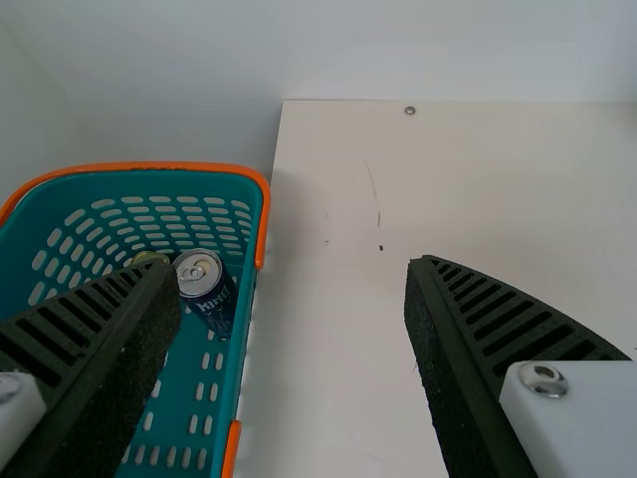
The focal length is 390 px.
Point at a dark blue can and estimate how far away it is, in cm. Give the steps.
Pixel: (211, 293)
Endpoints: (188, 305), (232, 280)
Size in the image = √((232 − 188)² + (305 − 280)²) = 51 px
Real size ≈ 5.1 cm
Depth = focal length × real size ÷ size in the image = 390 × 5.1 ÷ 51 = 39.0 cm
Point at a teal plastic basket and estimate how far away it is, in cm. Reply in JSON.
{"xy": [26, 268], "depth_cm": 39.0}
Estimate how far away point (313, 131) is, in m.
0.494
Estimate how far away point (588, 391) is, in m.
0.064
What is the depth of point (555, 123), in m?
0.483
